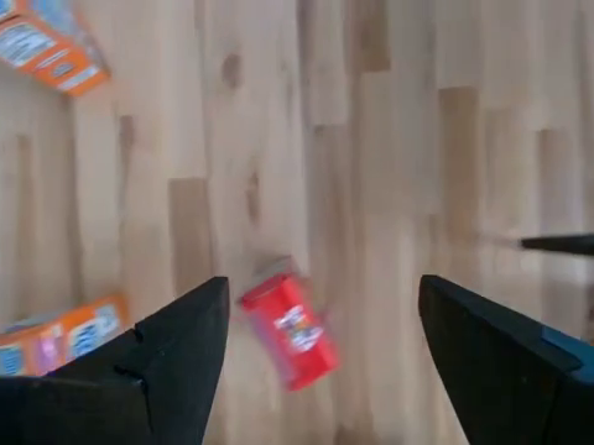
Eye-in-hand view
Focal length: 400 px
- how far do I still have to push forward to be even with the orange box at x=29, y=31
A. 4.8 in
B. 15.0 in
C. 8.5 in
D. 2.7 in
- C. 8.5 in
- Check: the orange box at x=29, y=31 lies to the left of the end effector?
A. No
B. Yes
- B. Yes
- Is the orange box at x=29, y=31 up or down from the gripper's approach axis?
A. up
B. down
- A. up
